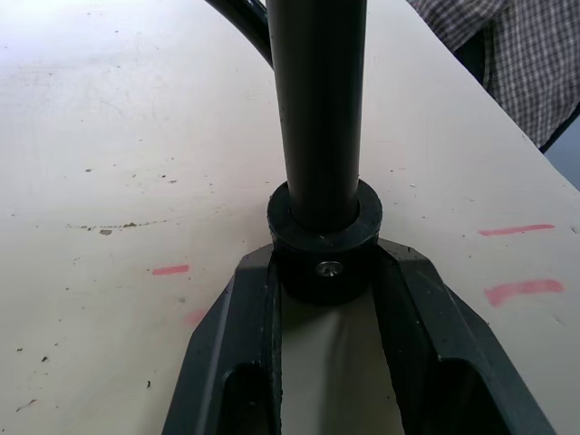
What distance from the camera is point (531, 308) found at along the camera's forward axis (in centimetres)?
9.7

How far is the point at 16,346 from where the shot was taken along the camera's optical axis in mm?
92

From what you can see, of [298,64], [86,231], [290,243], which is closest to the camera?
[298,64]

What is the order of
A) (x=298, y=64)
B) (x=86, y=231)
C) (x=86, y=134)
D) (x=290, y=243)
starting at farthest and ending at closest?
(x=86, y=134)
(x=86, y=231)
(x=290, y=243)
(x=298, y=64)

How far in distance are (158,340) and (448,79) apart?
0.606ft

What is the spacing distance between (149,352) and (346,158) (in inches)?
2.71

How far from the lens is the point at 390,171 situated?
13.6 cm

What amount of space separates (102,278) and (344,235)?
0.07 metres

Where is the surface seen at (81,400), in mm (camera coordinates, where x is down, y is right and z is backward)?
(43, -50, -84)

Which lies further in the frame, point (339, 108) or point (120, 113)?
point (120, 113)

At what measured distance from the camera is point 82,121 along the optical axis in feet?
0.54

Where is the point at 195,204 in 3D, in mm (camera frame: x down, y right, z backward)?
(-6, -33, -124)

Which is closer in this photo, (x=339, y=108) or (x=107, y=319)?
(x=339, y=108)

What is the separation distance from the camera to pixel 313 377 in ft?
0.28

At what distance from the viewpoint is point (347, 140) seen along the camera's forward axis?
0.07m

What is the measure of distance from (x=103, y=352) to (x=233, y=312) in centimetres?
4.7

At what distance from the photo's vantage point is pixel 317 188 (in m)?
0.08

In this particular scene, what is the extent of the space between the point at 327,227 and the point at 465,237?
0.189 ft

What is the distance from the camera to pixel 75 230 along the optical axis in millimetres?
118

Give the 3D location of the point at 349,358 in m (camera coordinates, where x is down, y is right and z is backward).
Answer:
(0.035, 0.015, -0.089)

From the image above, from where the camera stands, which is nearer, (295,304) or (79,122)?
(295,304)

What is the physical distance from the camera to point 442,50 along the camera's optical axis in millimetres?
210

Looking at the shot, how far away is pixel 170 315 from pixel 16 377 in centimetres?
3.9
